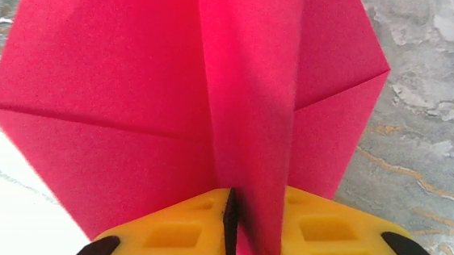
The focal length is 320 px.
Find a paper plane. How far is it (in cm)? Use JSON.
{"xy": [229, 33], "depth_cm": 7.4}
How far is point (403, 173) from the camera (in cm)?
9.3
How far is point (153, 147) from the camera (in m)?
0.078
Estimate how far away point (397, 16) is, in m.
0.086
